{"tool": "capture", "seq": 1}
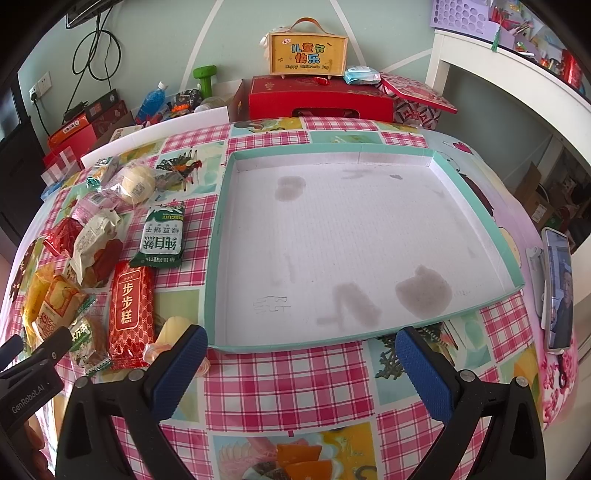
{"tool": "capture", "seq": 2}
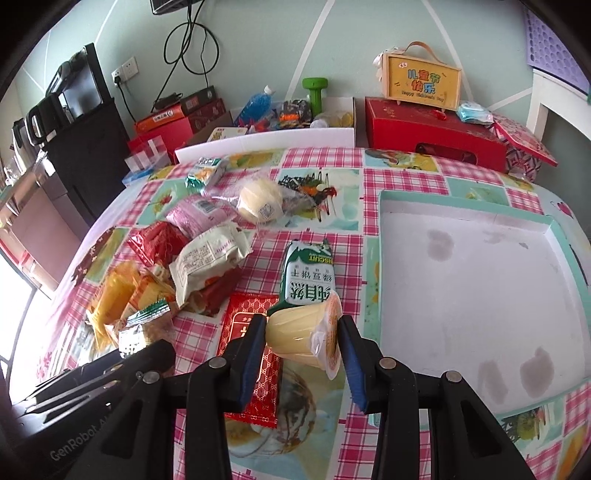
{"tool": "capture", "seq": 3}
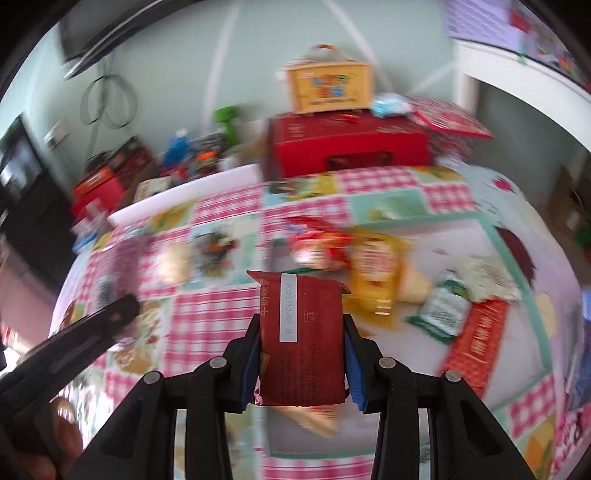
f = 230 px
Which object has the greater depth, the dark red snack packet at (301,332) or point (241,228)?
Looks like point (241,228).
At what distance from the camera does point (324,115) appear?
Depth: 48 cm.
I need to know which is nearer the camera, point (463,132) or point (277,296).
Point (277,296), I think.
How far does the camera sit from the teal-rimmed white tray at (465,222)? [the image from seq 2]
That's 23 cm.
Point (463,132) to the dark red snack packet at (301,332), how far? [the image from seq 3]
roughly 54 cm
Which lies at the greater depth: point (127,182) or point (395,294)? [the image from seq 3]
Point (127,182) is farther.
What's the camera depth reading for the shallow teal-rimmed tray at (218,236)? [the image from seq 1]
The camera is 20 cm from the shallow teal-rimmed tray at (218,236).
